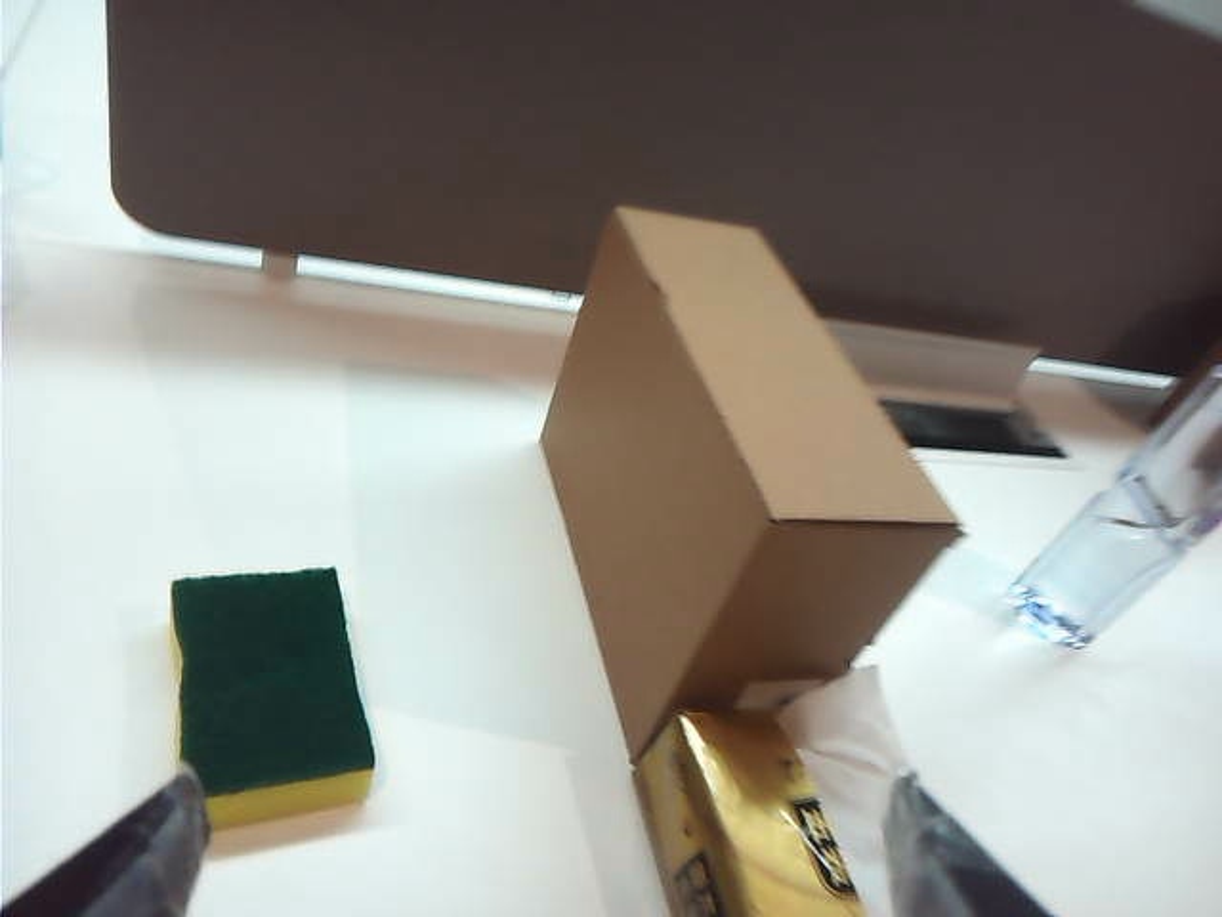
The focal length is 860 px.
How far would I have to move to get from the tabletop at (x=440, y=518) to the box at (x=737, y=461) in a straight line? ~9 inches
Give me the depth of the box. ~13 inches
